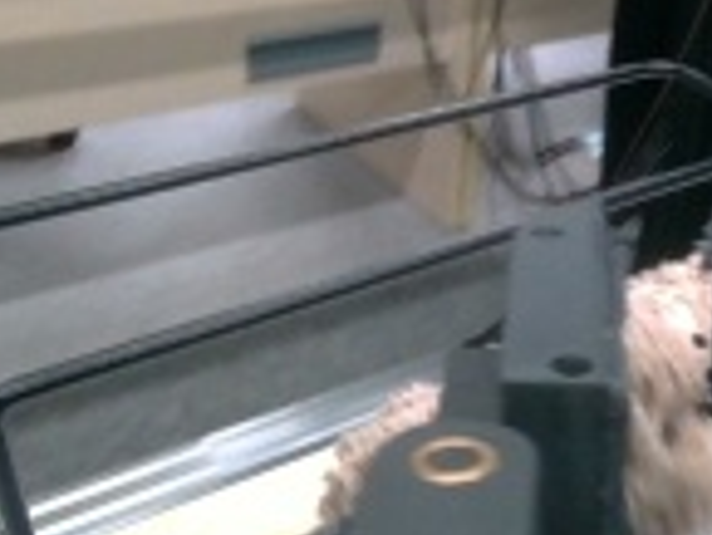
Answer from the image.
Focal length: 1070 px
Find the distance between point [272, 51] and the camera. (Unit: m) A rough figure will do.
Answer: approx. 1.54 meters
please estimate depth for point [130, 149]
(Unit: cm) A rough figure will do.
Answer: approx. 208 centimeters
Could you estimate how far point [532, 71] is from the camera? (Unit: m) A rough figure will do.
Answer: approx. 1.79 meters
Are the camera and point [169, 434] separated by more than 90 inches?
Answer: nope
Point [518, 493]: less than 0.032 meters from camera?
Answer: nope
